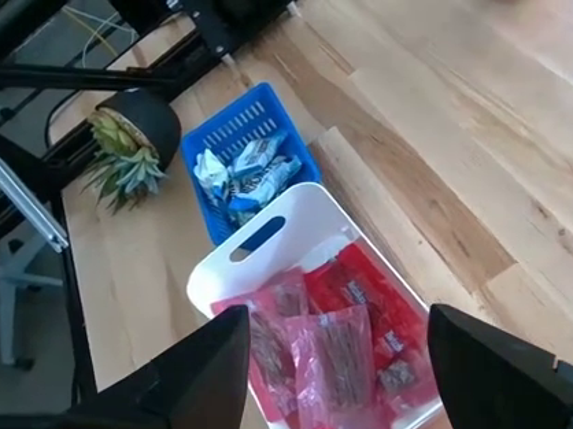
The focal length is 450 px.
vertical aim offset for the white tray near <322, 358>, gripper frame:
14 centimeters down.
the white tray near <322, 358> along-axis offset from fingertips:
18 centimeters.
